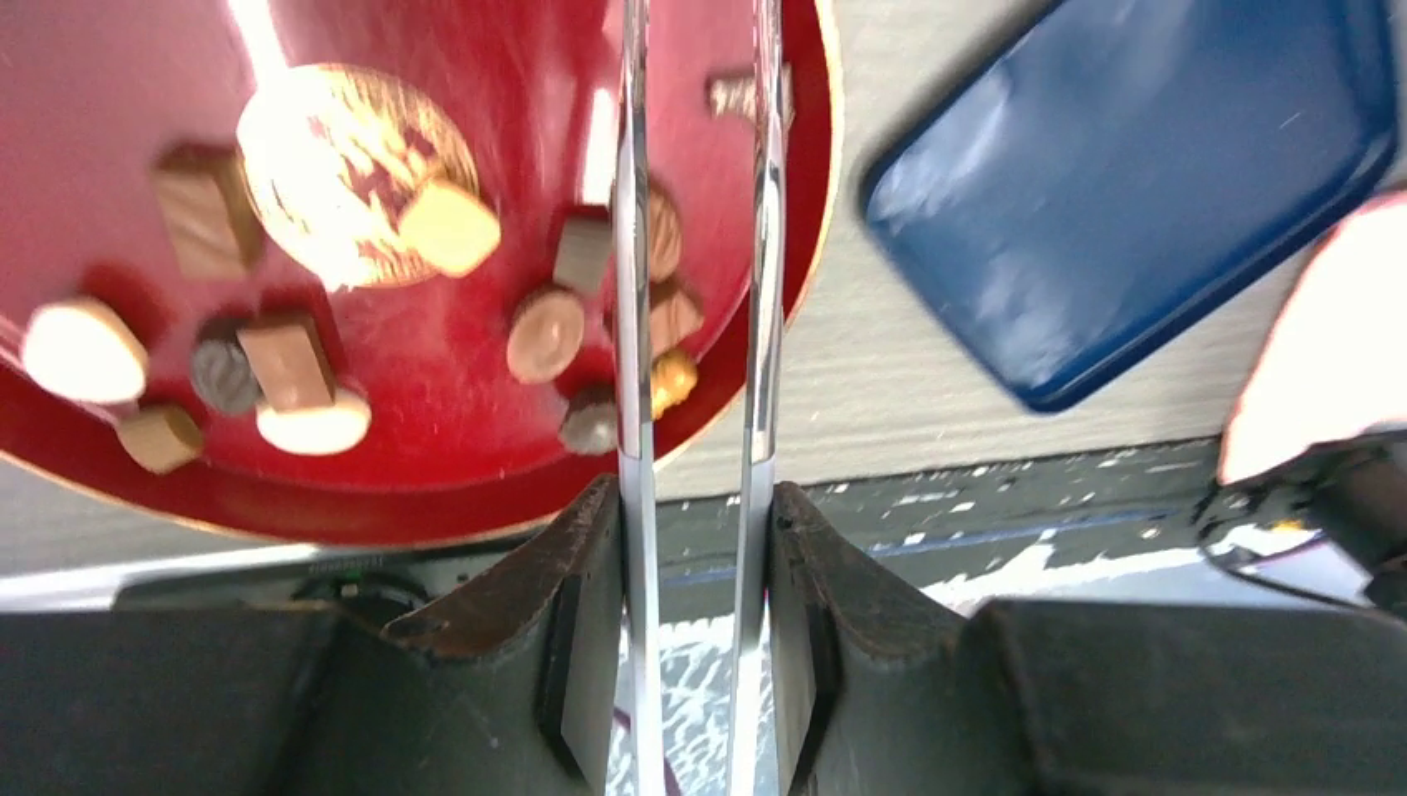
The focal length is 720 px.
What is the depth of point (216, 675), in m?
0.032
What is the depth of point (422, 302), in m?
0.260
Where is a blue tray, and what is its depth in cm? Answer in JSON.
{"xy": [1170, 136], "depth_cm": 28.1}
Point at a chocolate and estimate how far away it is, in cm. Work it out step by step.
Position in the image: (281, 344)
Opposite edges: (270, 316), (304, 408)
Size in the image = √((304 − 270)² + (408 − 316)²) = 98 px
True size ≈ 3.5 cm
Distance = focal length × true size ÷ size in the image = 720 × 3.5 ÷ 98 = 25.7 cm
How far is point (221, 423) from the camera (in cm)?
27.6
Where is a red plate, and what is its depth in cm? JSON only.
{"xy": [133, 78], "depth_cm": 19.7}
